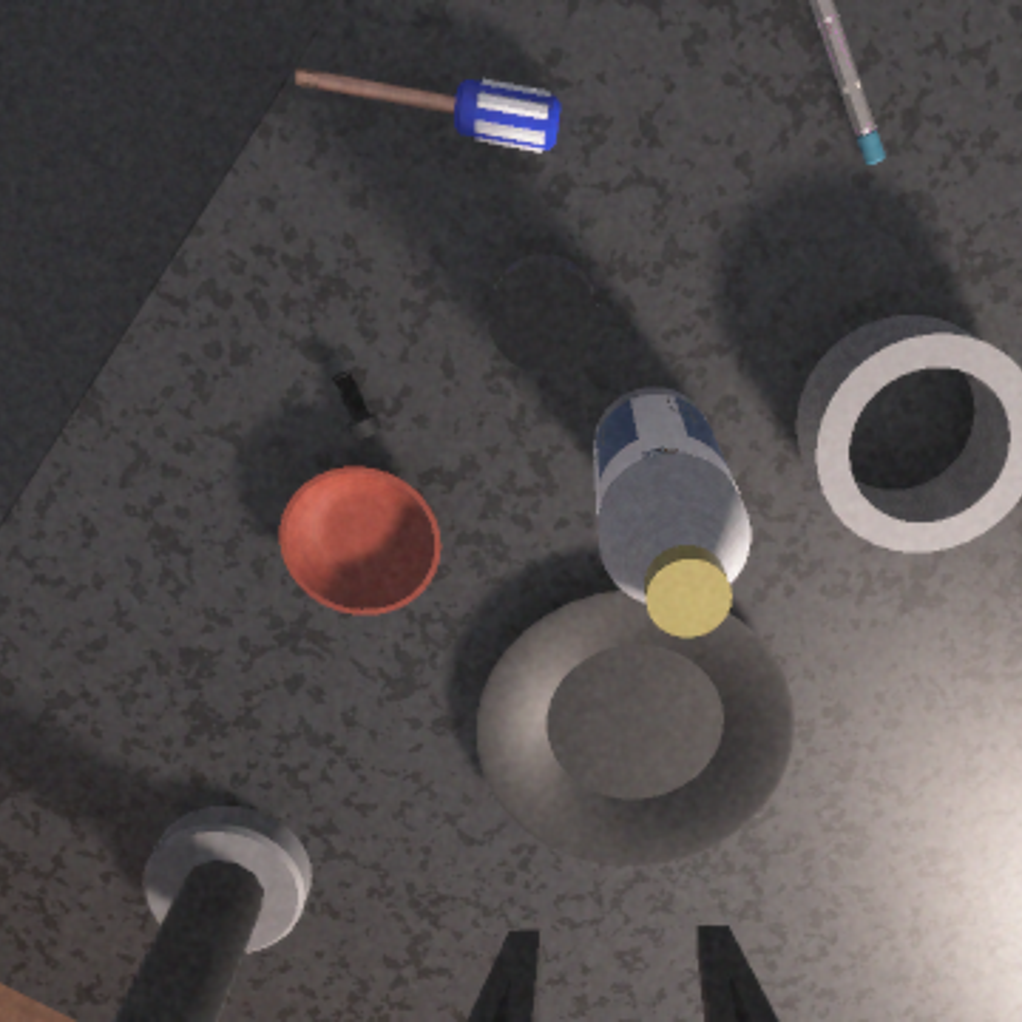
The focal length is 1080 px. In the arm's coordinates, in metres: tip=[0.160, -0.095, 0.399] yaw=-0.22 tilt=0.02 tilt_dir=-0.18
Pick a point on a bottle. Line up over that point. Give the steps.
Bottle: at (668, 509)
Going straight down, the gripper lands at: (586, 349)
Offset right in the image ~ 0.028 m
Offset up in the image ~ -0.037 m
Image right, in the arm's axes = (cos(yaw), sin(yaw)) = (cos(-0.22), sin(-0.22)) = (0.976, -0.218)
Image up, in the arm's axes = (-sin(yaw), cos(yaw)) = (0.218, 0.976)
Move = offset right * image right + offset up * image up = 0.028 * (0.976, -0.218) + (-0.037) * (0.218, 0.976) = (0.019, -0.042) m
Target = tip + move = (0.160, -0.095) + (0.019, -0.042) = (0.179, -0.137) m
Length of the move = sqrt(0.019**2 + (-0.042)**2) = 0.046 m
Lined up to begin with (within 0.02 m)? 0.046 >= 0.02, so no
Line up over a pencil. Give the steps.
Pencil: at (847, 80)
Going straight down, the gripper lands at: (586, 349)
Offset right in the image ~ 0.120 m
Offset up in the image ~ 0.113 m
Image right, in the arm's axes = (cos(yaw), sin(yaw)) = (cos(-0.22), sin(-0.22)) = (0.976, -0.218)
Image up, in the arm's axes = (-sin(yaw), cos(yaw)) = (0.218, 0.976)
Move = offset right * image right + offset up * image up = 0.120 * (0.976, -0.218) + 0.113 * (0.218, 0.976) = (0.142, 0.084) m
Target = tip + move = (0.160, -0.095) + (0.142, 0.084) = (0.302, -0.011) m
Length of the move = sqrt(0.142**2 + 0.084**2) = 0.165 m
Lined up to begin with (within 0.02 m)? 0.165 >= 0.02, so no
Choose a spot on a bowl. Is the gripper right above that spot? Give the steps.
Bowl: at (359, 540)
Going straight down, the gripper lands at: (586, 349)
Offset right in the image ~ -0.120 m
Offset up in the image ~ -0.103 m
Image right, in the arm's axes = (cos(yaw), sin(yaw)) = (cos(-0.22), sin(-0.22)) = (0.976, -0.218)
Image up, in the arm's axes = (-sin(yaw), cos(yaw)) = (0.218, 0.976)
Move = offset right * image right + offset up * image up = -0.120 * (0.976, -0.218) + (-0.103) * (0.218, 0.976) = (-0.140, -0.074) m
Target = tip + move = (0.160, -0.095) + (-0.140, -0.074) = (0.020, -0.169) m
Length of the move = sqrt((-0.140)**2 + (-0.074)**2) = 0.158 m
Lined up (within 0.02 m)? 0.158 >= 0.02, so no
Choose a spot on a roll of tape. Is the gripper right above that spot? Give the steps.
Roll of tape: at (966, 478)
Going straight down, the gripper lands at: (586, 349)
Offset right in the image ~ 0.187 m
Offset up in the image ~ -0.072 m
Image right, in the arm's axes = (cos(yaw), sin(yaw)) = (cos(-0.22), sin(-0.22)) = (0.976, -0.218)
Image up, in the arm's axes = (-sin(yaw), cos(yaw)) = (0.218, 0.976)
Move = offset right * image right + offset up * image up = 0.187 * (0.976, -0.218) + (-0.072) * (0.218, 0.976) = (0.167, -0.111) m
Target = tip + move = (0.160, -0.095) + (0.167, -0.111) = (0.327, -0.206) m
Length of the move = sqrt(0.167**2 + (-0.111)**2) = 0.201 m
Lined up (within 0.02 m)? 0.201 >= 0.02, so no
